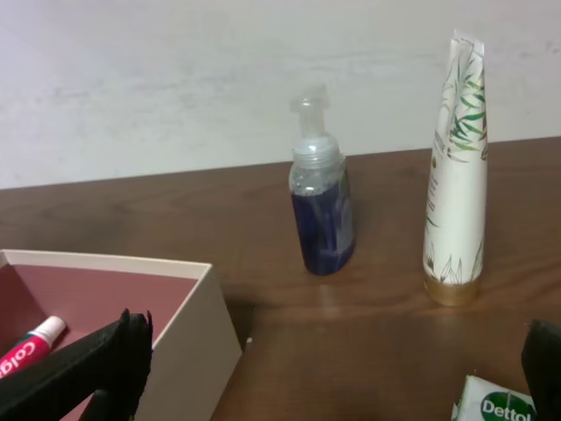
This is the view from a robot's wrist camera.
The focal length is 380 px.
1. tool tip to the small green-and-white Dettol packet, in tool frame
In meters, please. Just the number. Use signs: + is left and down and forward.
[-0.089, 0.120, 0.079]
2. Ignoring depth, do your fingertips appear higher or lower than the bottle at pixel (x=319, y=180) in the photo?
lower
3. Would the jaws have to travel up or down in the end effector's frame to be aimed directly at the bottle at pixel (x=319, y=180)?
down
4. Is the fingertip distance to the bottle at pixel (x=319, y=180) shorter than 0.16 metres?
no
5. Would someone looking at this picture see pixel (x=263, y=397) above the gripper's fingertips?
no
